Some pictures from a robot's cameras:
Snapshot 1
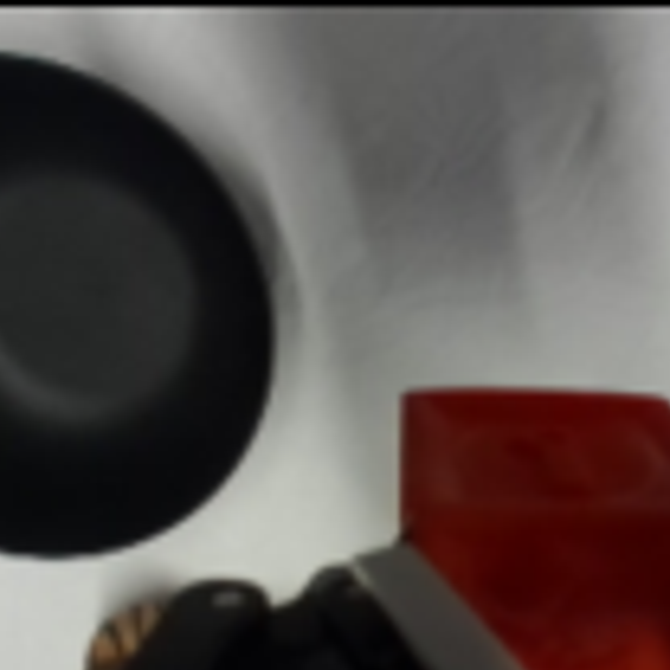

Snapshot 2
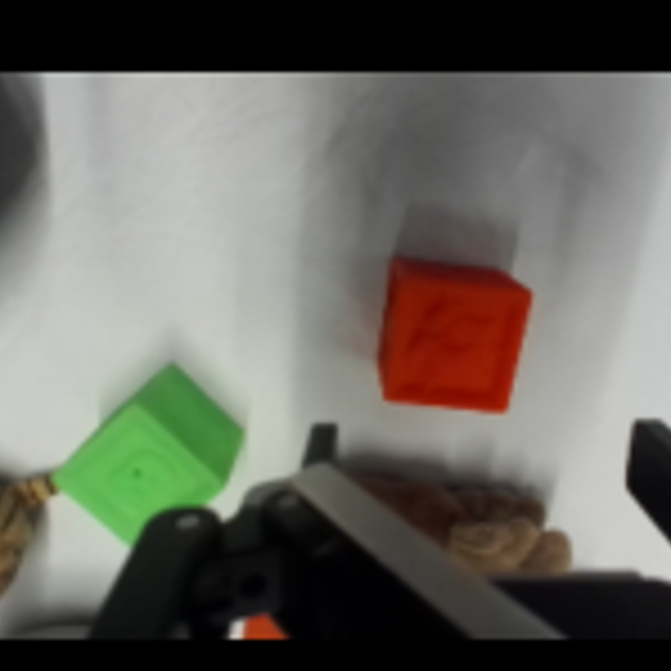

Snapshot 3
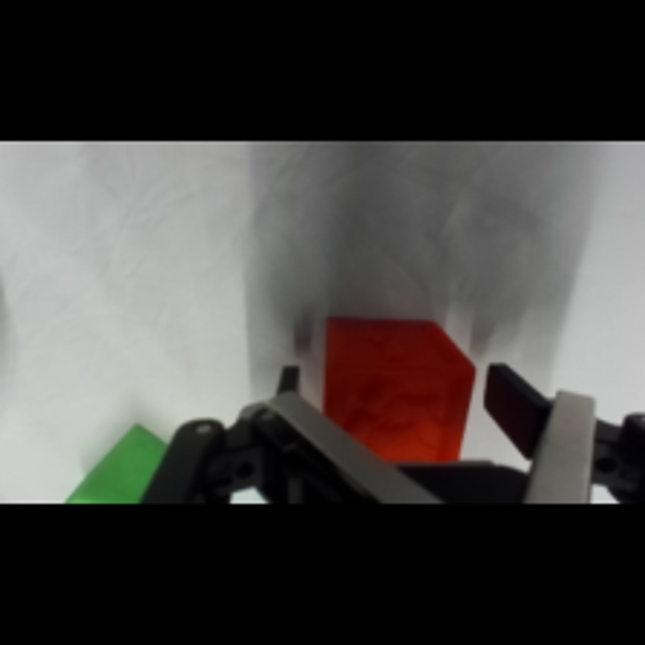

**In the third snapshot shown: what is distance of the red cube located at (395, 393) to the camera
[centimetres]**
12.2

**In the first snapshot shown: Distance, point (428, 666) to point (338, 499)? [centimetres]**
26.1

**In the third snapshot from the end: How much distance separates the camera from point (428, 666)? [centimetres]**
8.3

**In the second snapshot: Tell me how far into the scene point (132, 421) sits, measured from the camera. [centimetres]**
23.7

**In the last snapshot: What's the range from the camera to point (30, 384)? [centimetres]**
18.2

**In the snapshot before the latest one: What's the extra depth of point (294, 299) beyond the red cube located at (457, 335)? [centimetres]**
5.0

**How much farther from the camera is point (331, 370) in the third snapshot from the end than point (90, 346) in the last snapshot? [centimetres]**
15.4

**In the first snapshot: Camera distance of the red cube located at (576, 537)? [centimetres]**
11.2

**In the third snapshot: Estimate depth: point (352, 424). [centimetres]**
12.7

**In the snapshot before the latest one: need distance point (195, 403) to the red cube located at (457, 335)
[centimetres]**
13.3

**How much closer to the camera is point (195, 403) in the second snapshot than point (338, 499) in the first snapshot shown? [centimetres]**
7.0

